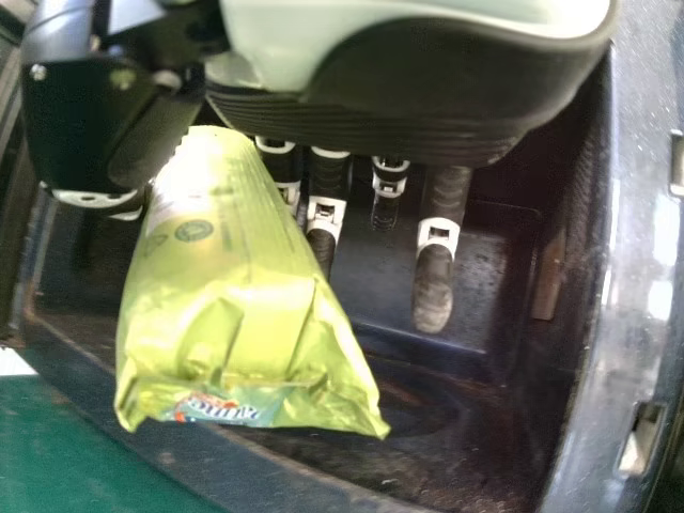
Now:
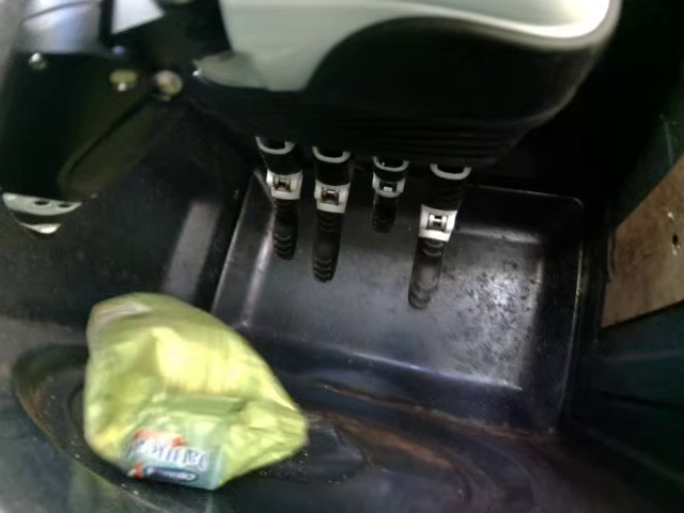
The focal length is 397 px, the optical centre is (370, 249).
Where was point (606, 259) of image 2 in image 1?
[541, 268]
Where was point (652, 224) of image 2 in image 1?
[554, 261]
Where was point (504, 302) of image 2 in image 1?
[476, 287]
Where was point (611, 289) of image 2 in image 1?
[539, 292]
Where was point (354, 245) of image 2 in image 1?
[363, 239]
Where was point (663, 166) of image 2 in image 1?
[563, 223]
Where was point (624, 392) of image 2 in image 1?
[529, 368]
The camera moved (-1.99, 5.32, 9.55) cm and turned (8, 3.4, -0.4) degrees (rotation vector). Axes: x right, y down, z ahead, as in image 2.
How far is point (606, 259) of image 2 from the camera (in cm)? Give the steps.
Same point in image 1: (541, 268)
Lens distortion: too large to triangulate
Estimated depth ~ 21.3 cm
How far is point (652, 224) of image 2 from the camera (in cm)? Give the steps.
Same point in image 1: (554, 261)
Lens distortion: too large to triangulate
Estimated depth ~ 15.1 cm
